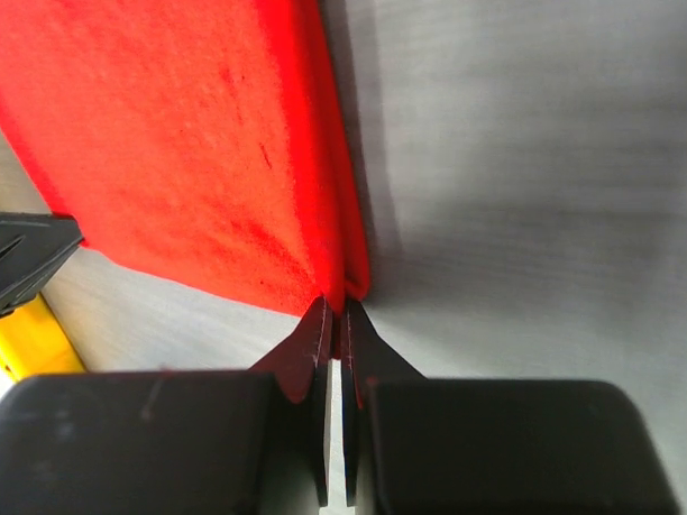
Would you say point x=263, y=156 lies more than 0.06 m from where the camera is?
yes
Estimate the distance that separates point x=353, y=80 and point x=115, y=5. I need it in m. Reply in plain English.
Roughly 0.091 m in a straight line.
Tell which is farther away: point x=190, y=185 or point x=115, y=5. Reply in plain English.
Point x=190, y=185 is farther.
